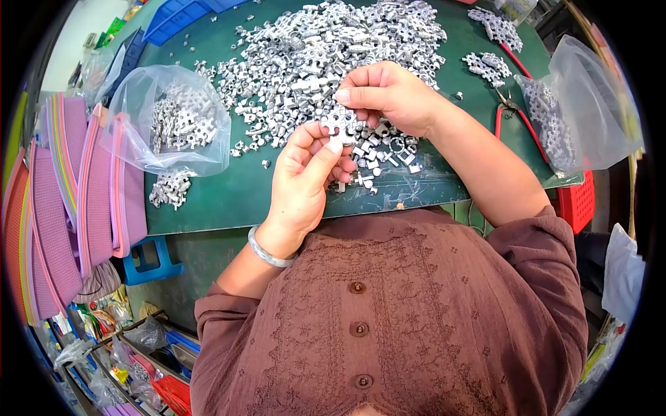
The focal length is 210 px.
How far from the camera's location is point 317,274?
0.613 ft

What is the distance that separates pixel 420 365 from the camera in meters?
0.11

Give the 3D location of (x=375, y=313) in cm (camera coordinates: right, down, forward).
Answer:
(3.9, 8.3, 15.0)

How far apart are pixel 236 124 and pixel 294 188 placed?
0.616 feet

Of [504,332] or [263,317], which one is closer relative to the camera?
[504,332]

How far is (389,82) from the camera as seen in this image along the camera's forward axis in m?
0.17

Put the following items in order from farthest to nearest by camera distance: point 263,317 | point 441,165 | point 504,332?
point 441,165, point 263,317, point 504,332

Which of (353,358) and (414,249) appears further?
(414,249)

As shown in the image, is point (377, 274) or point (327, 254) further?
point (327, 254)

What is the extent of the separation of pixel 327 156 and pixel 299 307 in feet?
0.45

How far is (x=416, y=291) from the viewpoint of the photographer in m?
0.15

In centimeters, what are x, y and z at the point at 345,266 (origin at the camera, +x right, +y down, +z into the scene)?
(1.8, 5.4, 19.1)

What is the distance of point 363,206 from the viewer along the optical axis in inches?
10.68

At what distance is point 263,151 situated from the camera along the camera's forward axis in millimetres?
288

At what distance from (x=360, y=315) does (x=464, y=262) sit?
0.10 metres

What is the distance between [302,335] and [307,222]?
0.11 meters

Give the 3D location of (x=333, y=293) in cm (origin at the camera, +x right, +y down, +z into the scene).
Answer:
(0.6, 7.2, 16.8)

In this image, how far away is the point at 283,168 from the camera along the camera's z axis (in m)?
0.20

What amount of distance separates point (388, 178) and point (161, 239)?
129.8 centimetres

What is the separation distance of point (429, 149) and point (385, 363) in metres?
0.25

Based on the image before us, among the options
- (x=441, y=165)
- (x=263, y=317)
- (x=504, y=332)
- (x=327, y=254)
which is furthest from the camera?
(x=441, y=165)

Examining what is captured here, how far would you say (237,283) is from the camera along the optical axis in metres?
0.25

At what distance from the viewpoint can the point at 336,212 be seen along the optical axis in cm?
28.0
